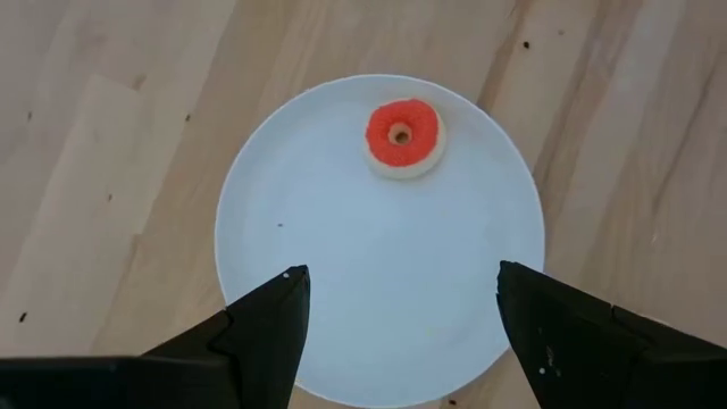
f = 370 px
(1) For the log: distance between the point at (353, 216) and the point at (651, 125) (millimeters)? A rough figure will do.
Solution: Around 191 mm
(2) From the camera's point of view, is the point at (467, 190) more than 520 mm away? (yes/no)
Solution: No
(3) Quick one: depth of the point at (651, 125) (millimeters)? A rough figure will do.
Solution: Around 222 mm
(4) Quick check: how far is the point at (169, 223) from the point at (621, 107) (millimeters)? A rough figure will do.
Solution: Around 313 mm
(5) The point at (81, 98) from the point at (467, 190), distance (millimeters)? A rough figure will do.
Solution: Around 303 mm
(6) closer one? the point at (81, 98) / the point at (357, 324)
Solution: The point at (357, 324)
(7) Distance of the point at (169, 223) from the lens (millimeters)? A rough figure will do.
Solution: Around 267 mm
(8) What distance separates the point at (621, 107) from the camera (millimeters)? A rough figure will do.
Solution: Around 225 mm
